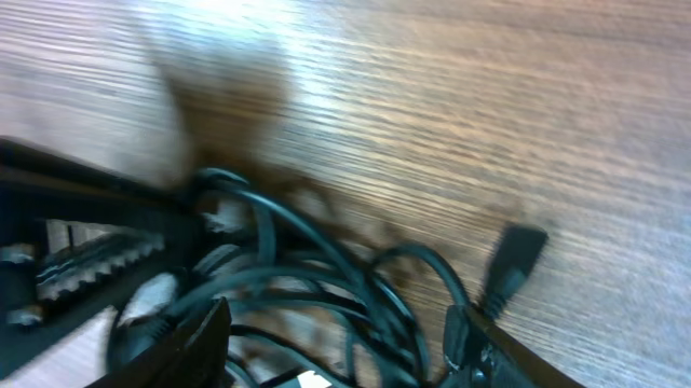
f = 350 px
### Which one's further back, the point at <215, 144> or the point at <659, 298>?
point at <215, 144>

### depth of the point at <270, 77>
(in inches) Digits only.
6

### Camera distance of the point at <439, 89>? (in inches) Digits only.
5

